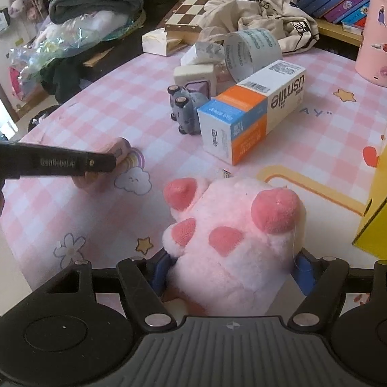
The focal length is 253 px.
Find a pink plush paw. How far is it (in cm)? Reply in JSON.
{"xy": [236, 232], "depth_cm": 10.5}
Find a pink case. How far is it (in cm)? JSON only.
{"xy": [121, 150], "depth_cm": 25.0}
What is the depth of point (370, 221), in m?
0.163
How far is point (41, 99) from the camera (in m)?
1.826
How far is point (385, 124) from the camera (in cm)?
28.8
